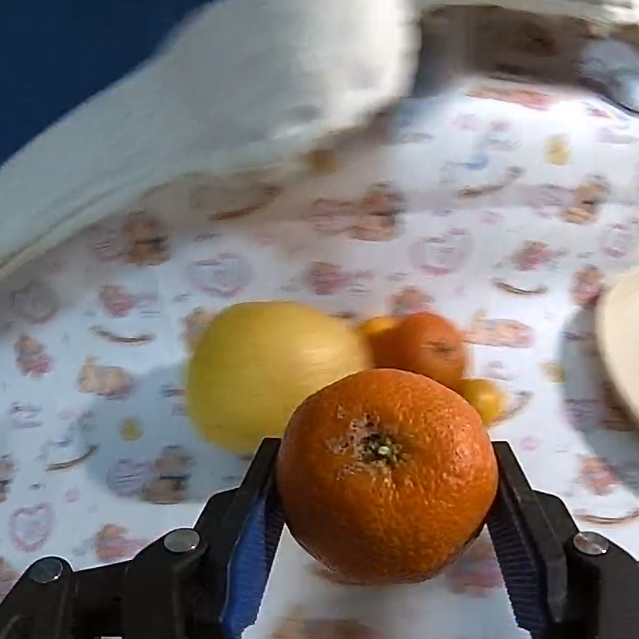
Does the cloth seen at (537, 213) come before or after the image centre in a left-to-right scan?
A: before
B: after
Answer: B
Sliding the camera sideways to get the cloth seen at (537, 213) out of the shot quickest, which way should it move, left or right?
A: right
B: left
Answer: B
